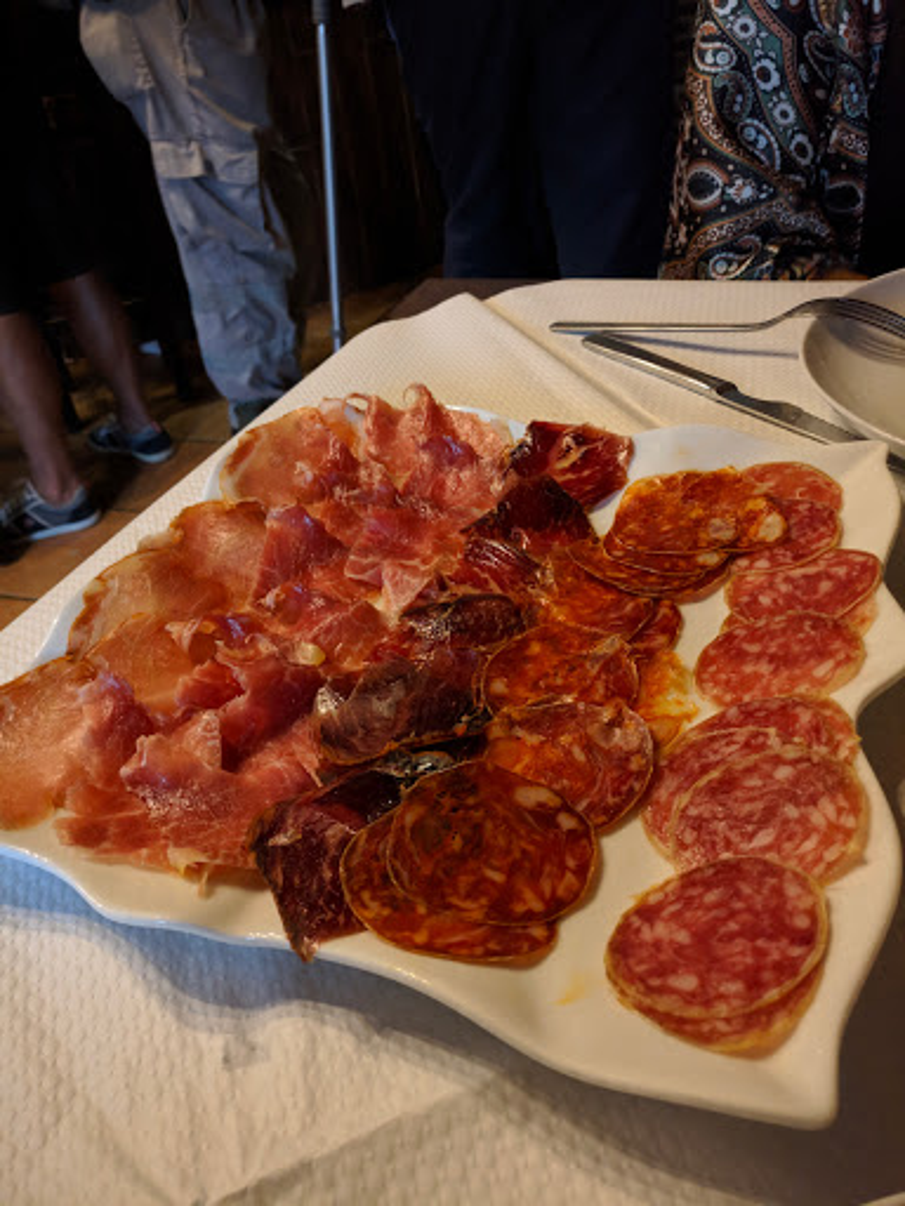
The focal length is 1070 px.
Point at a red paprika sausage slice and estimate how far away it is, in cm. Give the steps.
Pixel: (420, 917)
Edges: (342, 870), (536, 955)
Span in pixels = √((536 - 342)² + (955 - 870)²) = 212 px
Actual span ≈ 5.8 cm
Distance = focal length · actual span / span in pixels = 1070 · 5.8 / 212 = 29.3 cm
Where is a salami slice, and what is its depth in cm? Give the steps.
Pixel: (719, 941)
Edges: (606, 971), (826, 910)
Span in pixels = √((826 - 606)² + (971 - 910)²) = 228 px
Actual span ≈ 6.0 cm
Distance = focal length · actual span / span in pixels = 1070 · 6.0 / 228 = 28.2 cm
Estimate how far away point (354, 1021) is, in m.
0.30
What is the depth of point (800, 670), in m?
0.33
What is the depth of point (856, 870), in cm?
28.6
